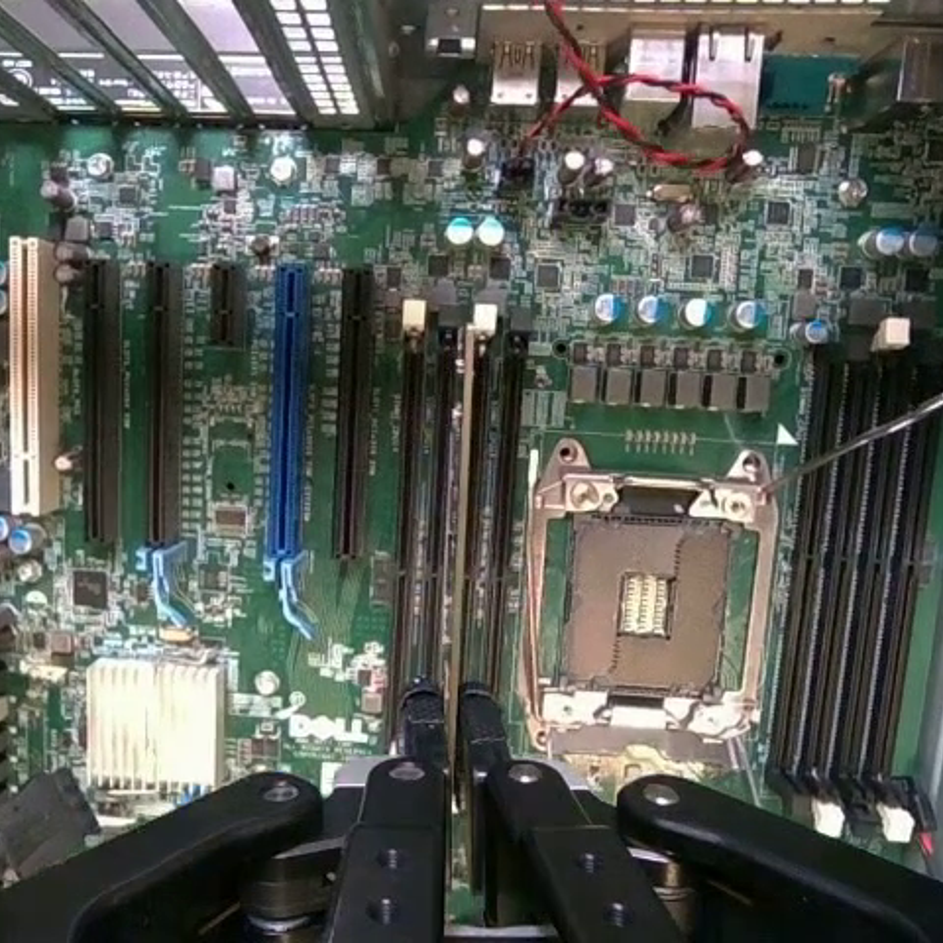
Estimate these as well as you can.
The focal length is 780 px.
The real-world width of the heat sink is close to 45mm.
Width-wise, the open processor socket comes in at 76mm.
